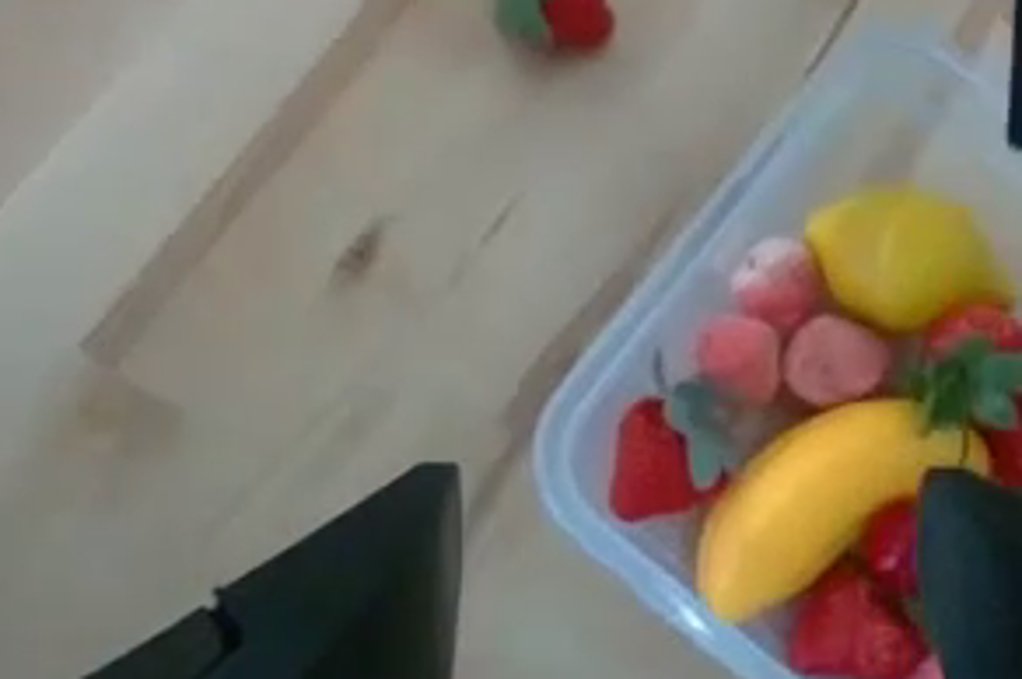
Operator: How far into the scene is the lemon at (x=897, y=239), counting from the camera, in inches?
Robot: 12.7 in
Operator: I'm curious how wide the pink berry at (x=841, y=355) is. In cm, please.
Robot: 2.8 cm
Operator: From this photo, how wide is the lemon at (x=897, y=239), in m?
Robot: 0.046 m
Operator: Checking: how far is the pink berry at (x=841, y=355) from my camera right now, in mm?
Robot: 322 mm
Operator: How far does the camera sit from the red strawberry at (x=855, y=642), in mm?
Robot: 297 mm
